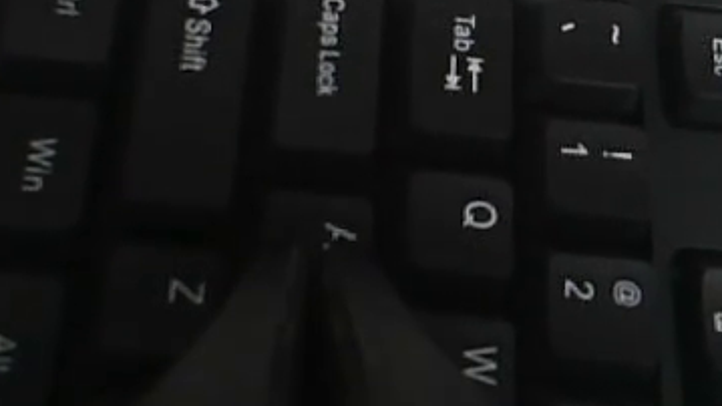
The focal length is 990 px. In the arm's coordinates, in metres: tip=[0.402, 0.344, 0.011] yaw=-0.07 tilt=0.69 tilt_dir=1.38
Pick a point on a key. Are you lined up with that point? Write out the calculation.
Key: at (342, 224)
Spot straight below the gripper: (288, 376)
Error right in the image: about 0.005 m
Error up in the image: about 0.018 m
Image right, in the arm's axes = (cos(yaw), sin(yaw)) = (cos(-0.07), sin(-0.07)) = (0.998, -0.070)
Image up, in the arm's axes = (-sin(yaw), cos(yaw)) = (0.070, 0.998)
Move = error right * image right + error up * image up = 0.005 * (0.998, -0.070) + 0.018 * (0.070, 0.998) = (0.006, 0.018) m
New position = tip + move = (0.402, 0.344) + (0.006, 0.018) = (0.408, 0.362) m
Distance to move = sqrt(0.006^2 + 0.018^2) = 0.019 m
Lined up (within 0.02 m)? 0.019 < 0.02, so yes
